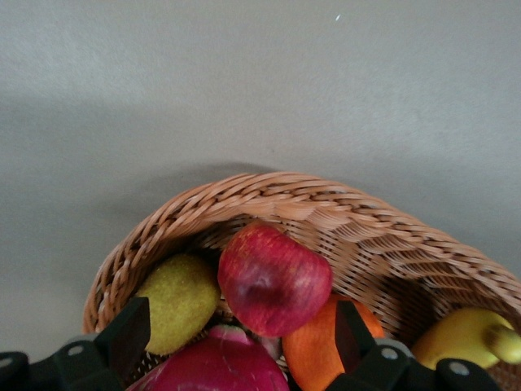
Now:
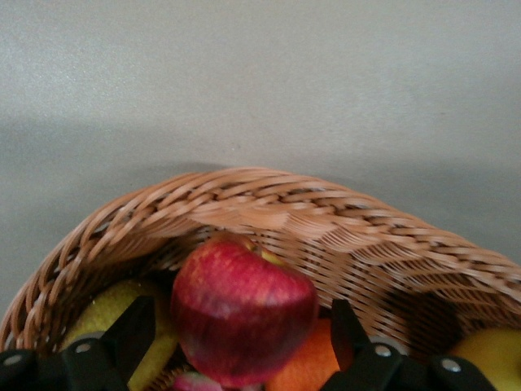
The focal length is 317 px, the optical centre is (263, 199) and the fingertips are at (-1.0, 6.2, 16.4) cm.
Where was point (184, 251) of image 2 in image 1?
[222, 234]
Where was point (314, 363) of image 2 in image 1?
[324, 324]
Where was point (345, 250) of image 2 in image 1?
[354, 240]
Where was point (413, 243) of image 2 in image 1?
[409, 237]
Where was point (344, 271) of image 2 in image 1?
[351, 257]
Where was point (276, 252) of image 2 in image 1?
[297, 238]
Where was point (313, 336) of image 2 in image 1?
[326, 304]
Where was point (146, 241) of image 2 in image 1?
[200, 224]
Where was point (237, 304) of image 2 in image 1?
[275, 271]
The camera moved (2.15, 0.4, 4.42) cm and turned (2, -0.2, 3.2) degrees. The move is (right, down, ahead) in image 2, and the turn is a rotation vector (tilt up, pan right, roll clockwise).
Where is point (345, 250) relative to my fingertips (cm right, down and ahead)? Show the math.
Same point in image 1: (354, 240)
Lens distortion: small
Corrected for the turn = (354, 240) rotated by (-2, 0.2, -3.2) degrees = (358, 246)
Shift in x = 358 - 345 = 13 px
Pixels from centre = 358 - 263 = 95 px
Depth = (focal length * move right - pixels from centre * move ahead) / shift = (317 * 2.15 - 95 * 4.42) / 13 = (681.55 - 419.9) / 13 = 261.65 / 13 = 20.1 cm
Right of the camera = (x - centre x) * depth / focal length = (345 - 263) * 20.1 / 317 = 5.2 cm
Down from the camera = (y - centre y) * depth / focal length = (250 - 199) * 20.1 / 317 = 3.2 cm
From the fingertips = (right, down, depth) - fingertips = (5.2, 3.2, 20.1) - (-1.0, 6.2, 16.4) = (6.2, -3.0, 3.7) cm
Would the fingertips close on that exact spot? no
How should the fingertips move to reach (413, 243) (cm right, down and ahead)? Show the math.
Same point in image 1: (409, 237)
Lens distortion: small
Corrected for the turn = (409, 237) rotated by (-2, 0.2, -3.2) degrees = (413, 240)
Shift in y = 240 - 243 = -3 px, too small to triangulate
Depth by eye ~ 14.9 cm
Right of the camera = (x - centre x) * depth / focal length = (413 - 263) * 14.9 / 317 = 7.1 cm
Down from the camera = (y - centre y) * depth / focal length = (243 - 199) * 14.9 / 317 = 2.1 cm
From the fingertips = (right, down, depth) - fingertips = (7.1, 2.1, 14.9) - (-1.0, 6.2, 16.4) = (8.1, -4.1, -1.5) cm
Would the fingertips close on that exact spot? no
